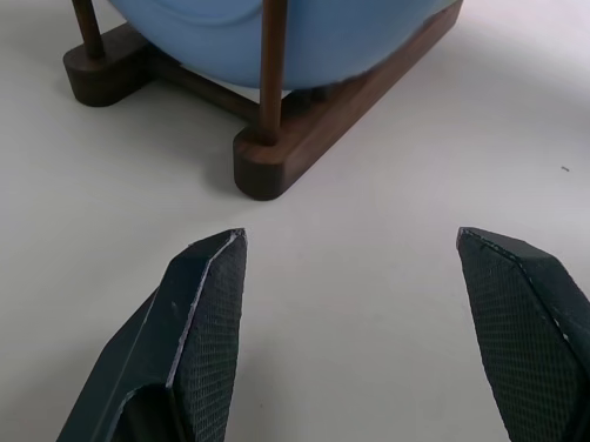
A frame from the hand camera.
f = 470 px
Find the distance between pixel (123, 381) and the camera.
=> About 61 mm.
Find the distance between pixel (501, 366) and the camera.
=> About 81 mm.
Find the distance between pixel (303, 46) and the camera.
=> About 146 mm.
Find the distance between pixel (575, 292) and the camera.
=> About 69 mm.
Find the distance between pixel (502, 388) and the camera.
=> About 80 mm.
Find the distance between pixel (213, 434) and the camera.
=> About 73 mm.
